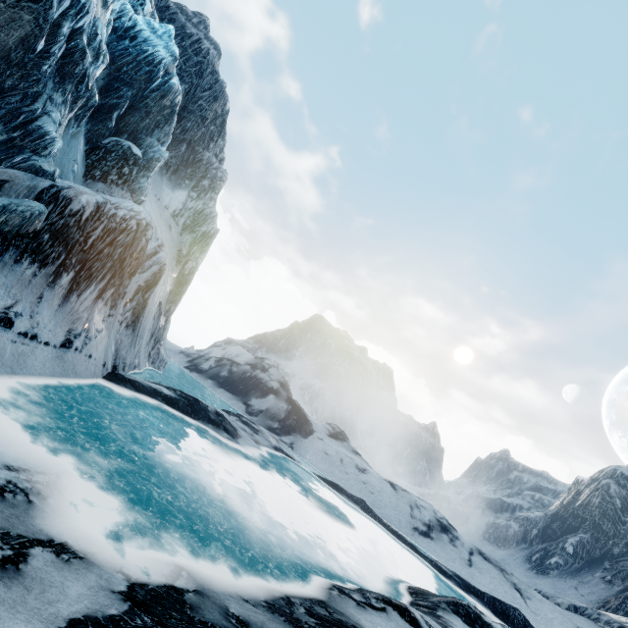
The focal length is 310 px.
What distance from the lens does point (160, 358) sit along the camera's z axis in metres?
23.8

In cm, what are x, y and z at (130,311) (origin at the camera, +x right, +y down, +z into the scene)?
(-846, -11, 1445)

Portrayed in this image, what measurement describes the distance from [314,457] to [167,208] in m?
24.3

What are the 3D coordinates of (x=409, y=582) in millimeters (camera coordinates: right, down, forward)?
(4251, 11926, 13953)

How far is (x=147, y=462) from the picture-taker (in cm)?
871

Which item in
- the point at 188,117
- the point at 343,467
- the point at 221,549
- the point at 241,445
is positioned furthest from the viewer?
the point at 343,467

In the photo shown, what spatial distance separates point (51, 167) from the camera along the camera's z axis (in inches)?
347

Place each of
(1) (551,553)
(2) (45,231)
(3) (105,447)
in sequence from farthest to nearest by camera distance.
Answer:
(1) (551,553), (2) (45,231), (3) (105,447)

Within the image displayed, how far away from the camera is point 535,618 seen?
21.8 metres

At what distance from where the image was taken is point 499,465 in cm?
7775

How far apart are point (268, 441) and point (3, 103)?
2146 cm

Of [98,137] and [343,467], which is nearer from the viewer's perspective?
[98,137]

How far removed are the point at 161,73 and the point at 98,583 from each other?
1633cm

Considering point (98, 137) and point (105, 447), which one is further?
point (98, 137)

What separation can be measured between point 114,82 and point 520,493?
8438 cm

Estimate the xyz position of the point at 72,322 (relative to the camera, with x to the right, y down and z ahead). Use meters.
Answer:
(-8.02, 0.28, 10.41)

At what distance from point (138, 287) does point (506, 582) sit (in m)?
33.2

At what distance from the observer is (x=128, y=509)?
20.2 ft

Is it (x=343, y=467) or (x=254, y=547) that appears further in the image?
(x=343, y=467)

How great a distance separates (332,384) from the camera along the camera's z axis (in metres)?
79.1

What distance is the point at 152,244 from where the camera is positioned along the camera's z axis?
54.9 ft

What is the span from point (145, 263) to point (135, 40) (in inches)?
347

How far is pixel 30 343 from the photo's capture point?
8648mm
